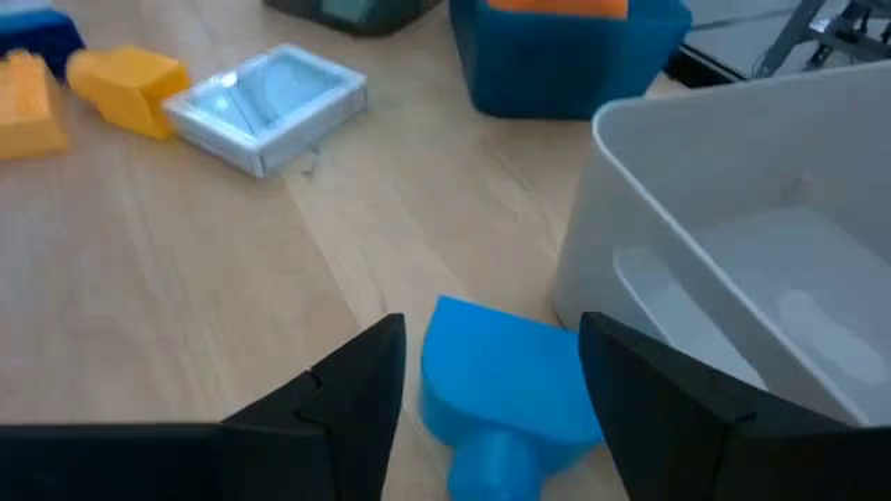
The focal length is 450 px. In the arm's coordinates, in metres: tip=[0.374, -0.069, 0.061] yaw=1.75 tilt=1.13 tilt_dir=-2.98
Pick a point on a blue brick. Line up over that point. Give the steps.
Blue brick: pixel (504, 386)
Where the gripper would land: (478, 391)
Offset right in the picture ≈ 0.008 m
Offset up in the picture ≈ 0.002 m
Picture right, in the arm's axes = (cos(yaw), sin(yaw)) = (cos(1.75), sin(1.75)) = (-0.178, 0.984)
Picture up, in the arm's axes = (-sin(yaw), cos(yaw)) = (-0.984, -0.178)
Move = offset right × picture right + offset up × picture up = 0.008 × (-0.178, 0.984) + 0.002 × (-0.984, -0.178) = (-0.003, 0.008) m
New position = tip + move = (0.374, -0.069) + (-0.003, 0.008) = (0.371, -0.061) m
Distance to move = √((-0.003)² + 0.008²) = 0.009 m
Already lined up (within 0.02 m)? 0.009 < 0.02, so yes
